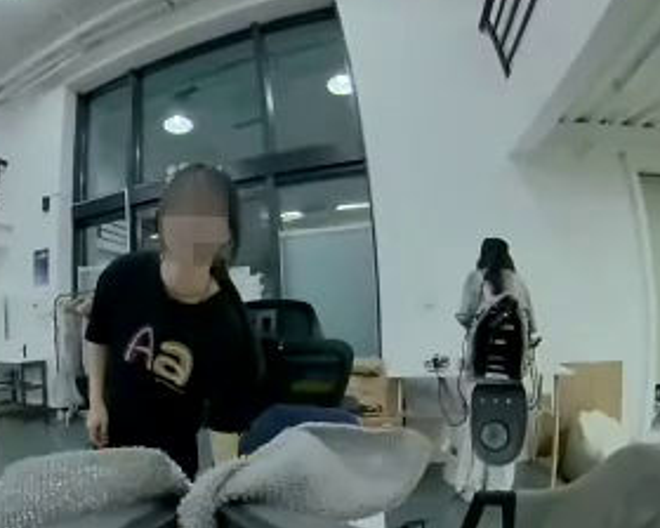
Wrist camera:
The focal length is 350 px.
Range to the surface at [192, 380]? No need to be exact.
It's about 81 centimeters away.
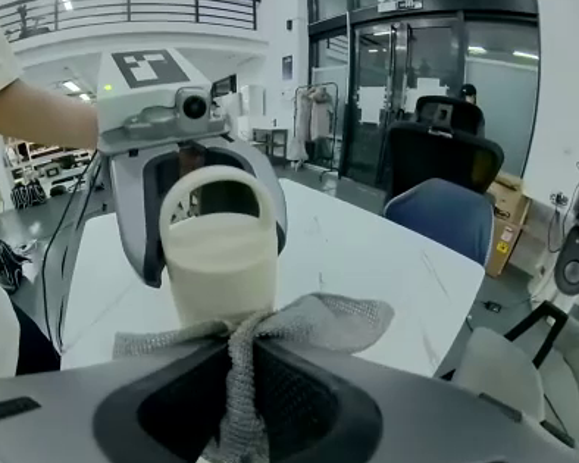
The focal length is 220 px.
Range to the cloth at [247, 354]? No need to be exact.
It's about 9 centimeters away.
